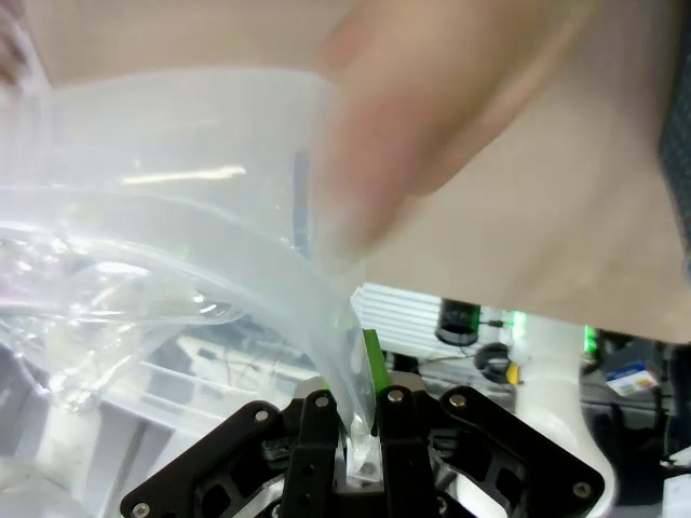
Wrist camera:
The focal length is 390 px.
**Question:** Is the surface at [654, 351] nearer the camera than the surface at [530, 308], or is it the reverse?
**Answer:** the surface at [530, 308]

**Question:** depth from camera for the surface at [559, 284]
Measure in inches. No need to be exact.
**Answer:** approx. 17 inches

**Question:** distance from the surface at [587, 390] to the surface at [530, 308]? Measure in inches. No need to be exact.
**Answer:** approx. 96 inches

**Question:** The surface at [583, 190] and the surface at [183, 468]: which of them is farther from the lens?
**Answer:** the surface at [583, 190]

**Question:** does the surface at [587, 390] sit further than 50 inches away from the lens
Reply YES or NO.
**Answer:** YES

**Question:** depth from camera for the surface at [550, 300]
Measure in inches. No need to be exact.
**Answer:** approx. 18 inches

